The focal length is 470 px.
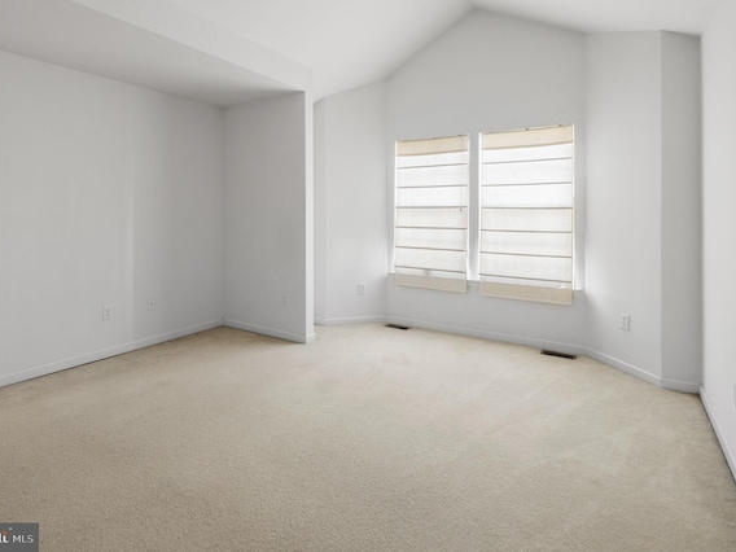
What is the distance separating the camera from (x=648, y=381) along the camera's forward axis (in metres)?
3.81

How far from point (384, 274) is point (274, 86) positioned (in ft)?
8.37

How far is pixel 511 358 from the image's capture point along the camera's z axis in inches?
177

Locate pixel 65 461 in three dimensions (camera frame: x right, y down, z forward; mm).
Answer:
(-1621, 996, 2523)

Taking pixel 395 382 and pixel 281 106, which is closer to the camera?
pixel 395 382

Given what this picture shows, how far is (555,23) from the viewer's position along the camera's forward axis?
4531 mm

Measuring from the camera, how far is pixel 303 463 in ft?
8.27

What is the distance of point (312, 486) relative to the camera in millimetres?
2297

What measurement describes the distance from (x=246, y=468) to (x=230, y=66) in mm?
3207

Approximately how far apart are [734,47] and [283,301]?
4.17 metres

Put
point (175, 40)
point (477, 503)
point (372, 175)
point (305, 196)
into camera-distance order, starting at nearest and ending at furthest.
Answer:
point (477, 503) < point (175, 40) < point (305, 196) < point (372, 175)

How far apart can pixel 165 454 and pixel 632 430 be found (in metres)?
2.78

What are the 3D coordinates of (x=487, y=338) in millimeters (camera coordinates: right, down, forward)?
(1313, 689, 5207)

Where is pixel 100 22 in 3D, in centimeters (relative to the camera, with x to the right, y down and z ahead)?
(-174, -165, 307)

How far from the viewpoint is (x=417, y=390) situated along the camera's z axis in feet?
11.9

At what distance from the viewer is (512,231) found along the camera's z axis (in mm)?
5037

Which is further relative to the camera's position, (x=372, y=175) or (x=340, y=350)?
(x=372, y=175)

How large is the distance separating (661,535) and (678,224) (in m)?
2.48

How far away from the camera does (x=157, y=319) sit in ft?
16.3

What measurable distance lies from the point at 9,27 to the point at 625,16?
14.5 feet

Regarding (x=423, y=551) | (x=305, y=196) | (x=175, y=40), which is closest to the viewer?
(x=423, y=551)

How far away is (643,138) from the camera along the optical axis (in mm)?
3831

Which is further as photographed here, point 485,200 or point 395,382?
point 485,200
